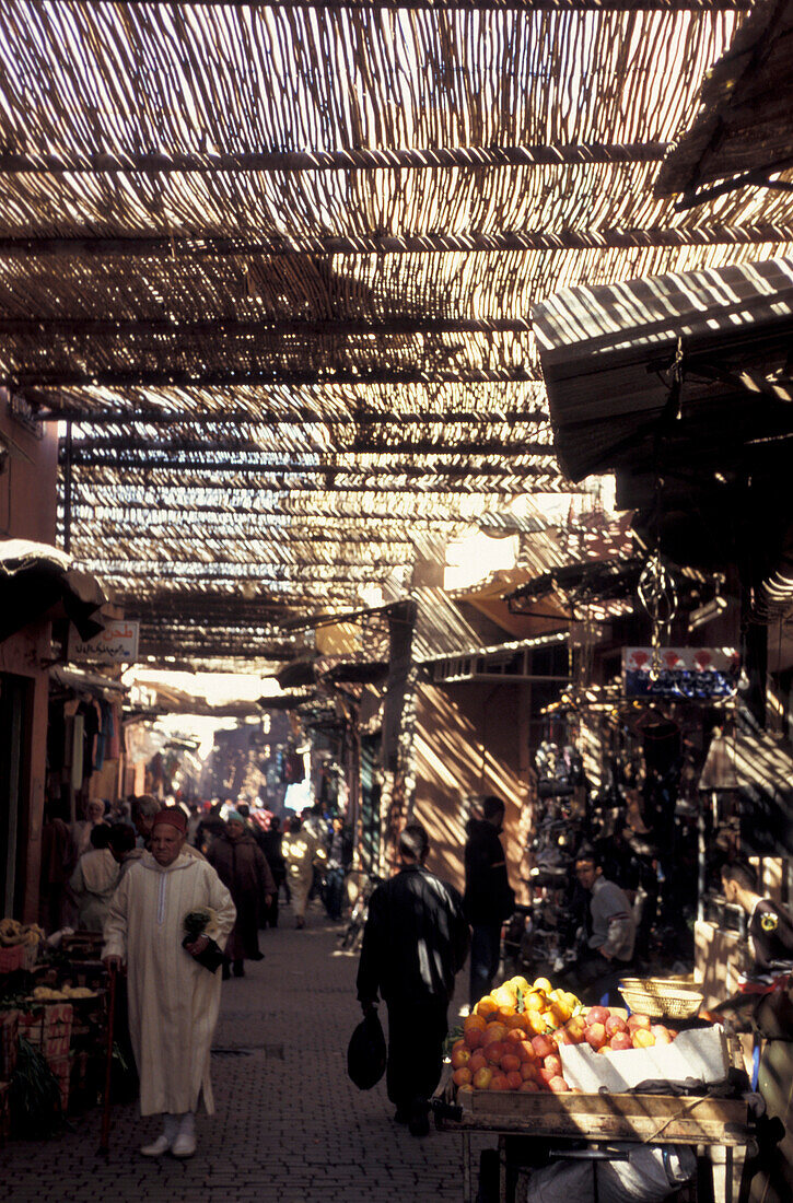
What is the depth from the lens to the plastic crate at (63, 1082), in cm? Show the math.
Edge pixels: (51, 1058), (66, 1112)
Physical size across the line of sight ≈ 33.6 cm
Size in the image = √((66 - 51)² + (1112 - 1058)²) = 56 px
Focal length ≈ 1390 px
Distance from the camera = focal length × physical size / size in the image = 1390 × 33.6 / 56 = 834.0 cm
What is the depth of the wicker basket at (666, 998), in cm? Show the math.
Edge pixels: (622, 996), (704, 998)
Physical size across the line of sight ≈ 34.6 cm
Size in the image = √((704 - 622)² + (998 - 996)²) = 82 px
Distance from the camera = focal length × physical size / size in the image = 1390 × 34.6 / 82 = 586.5 cm
